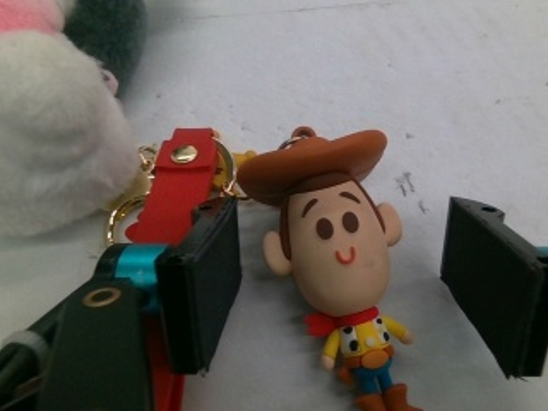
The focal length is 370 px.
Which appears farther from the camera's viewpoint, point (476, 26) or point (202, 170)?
point (476, 26)

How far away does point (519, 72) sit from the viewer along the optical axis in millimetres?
146

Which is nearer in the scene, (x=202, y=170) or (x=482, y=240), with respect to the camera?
(x=482, y=240)

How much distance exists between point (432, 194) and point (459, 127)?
0.109 ft

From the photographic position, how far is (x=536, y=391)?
8.8 centimetres

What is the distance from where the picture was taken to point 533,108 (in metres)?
0.136

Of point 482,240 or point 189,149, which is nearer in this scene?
point 482,240

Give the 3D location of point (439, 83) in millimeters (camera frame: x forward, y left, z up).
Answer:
(144, -67, 49)

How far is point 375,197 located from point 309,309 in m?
0.043

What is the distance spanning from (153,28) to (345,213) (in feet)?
0.425

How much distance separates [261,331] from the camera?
0.324 feet

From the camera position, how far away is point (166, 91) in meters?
0.145

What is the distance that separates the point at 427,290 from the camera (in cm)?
10.3

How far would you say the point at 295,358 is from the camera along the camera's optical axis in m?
0.095

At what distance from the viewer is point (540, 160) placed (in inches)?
4.87

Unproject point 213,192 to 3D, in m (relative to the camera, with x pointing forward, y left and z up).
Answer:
(0.113, 0.018, 0.004)

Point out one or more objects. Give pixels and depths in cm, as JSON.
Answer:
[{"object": "small cowboy figure keychain", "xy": [338, 257], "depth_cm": 8.4}, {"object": "red strap", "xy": [173, 184], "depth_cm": 10.8}]

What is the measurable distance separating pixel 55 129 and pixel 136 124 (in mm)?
58
